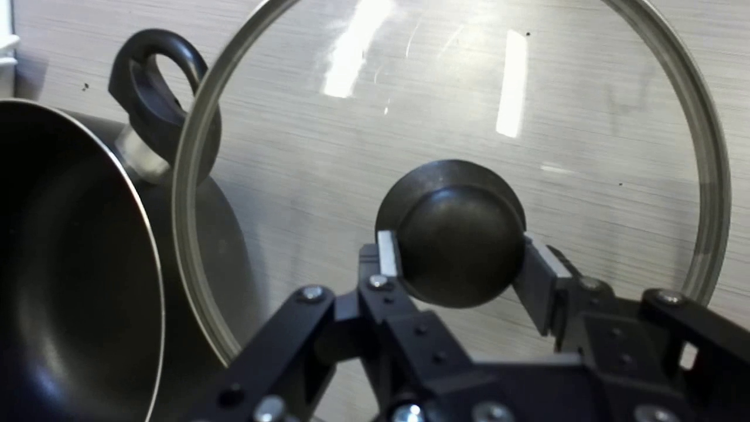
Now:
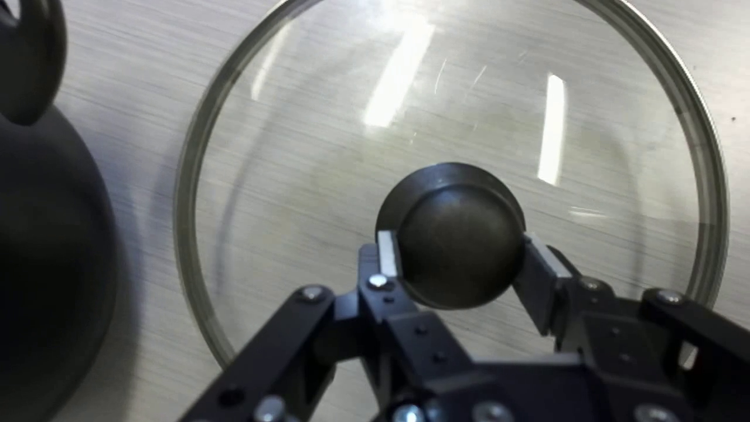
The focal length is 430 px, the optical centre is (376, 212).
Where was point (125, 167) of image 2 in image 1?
[253, 206]
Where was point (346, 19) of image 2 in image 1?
[419, 69]
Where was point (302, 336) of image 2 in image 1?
on the gripper
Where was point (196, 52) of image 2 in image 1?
[301, 111]
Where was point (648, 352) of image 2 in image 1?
on the gripper
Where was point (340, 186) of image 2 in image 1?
hidden
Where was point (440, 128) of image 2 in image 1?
[507, 153]
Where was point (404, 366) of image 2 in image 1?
on the gripper
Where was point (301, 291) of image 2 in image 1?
on the gripper
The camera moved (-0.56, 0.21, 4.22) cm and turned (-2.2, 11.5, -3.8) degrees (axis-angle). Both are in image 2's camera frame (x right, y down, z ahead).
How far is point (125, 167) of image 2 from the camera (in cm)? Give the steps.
Same point in image 1: (253, 206)
Lens distortion: small
Without the rotation = (253, 206) rotated by (2.2, -11.5, 3.8) degrees = (154, 176)
Shift in x = 154 - 125 = 29 px
Pixels from centre = 154 - 376 = -222 px
Depth = (focal length * move right - pixels from centre * move ahead) / shift = (430 * (-0.56) - (-222) * 4.22) / 29 = (-240.8 - (-936.84)) / 29 = 696.04 / 29 = 24.0 cm
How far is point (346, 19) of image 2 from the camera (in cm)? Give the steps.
Same point in image 1: (419, 69)
Lens distortion: small
Without the rotation = (419, 69) rotated by (2.2, -11.5, 3.8) degrees = (343, 51)
Shift in y = 51 - 19 = 32 px
Pixels from centre = 51 - 212 = -161 px
Depth = (focal length * move down - pixels from centre * move ahead) / shift = (430 * 0.21 - (-161) * 4.22) / 32 = (90.3 - (-679.42)) / 32 = 769.72 / 32 = 24.1 cm
